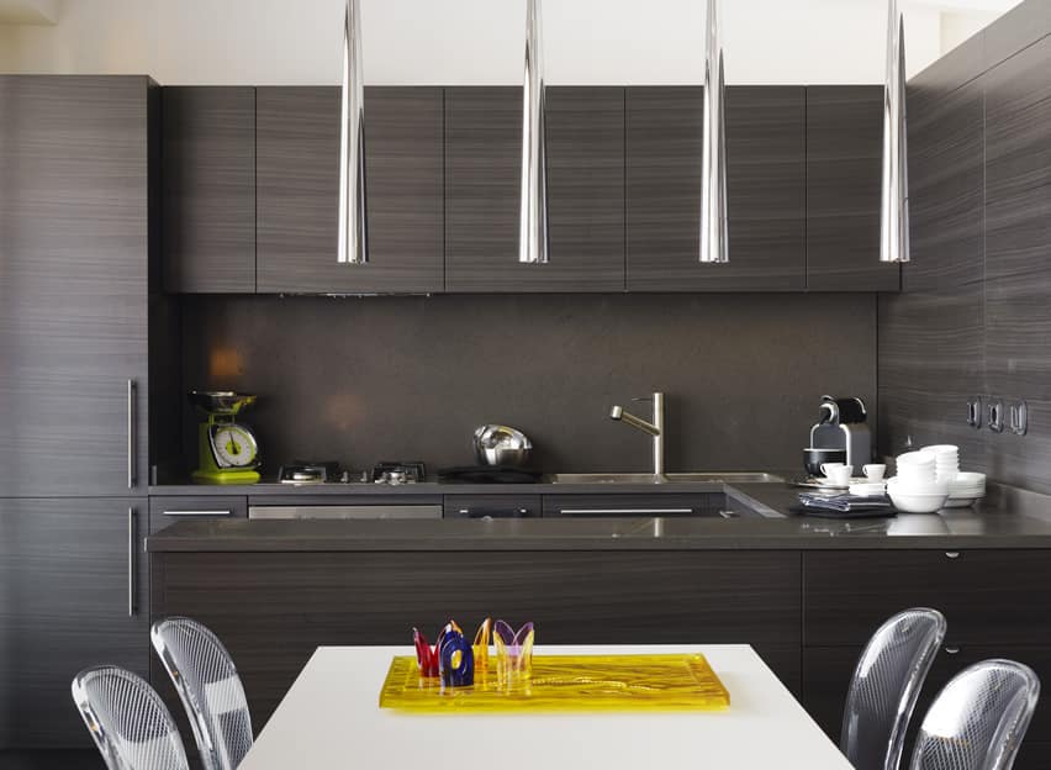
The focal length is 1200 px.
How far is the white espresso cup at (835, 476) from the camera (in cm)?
429.7
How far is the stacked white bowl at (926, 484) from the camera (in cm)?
362.7
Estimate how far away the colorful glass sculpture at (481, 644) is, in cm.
238.7
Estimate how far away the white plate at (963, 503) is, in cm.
390.2
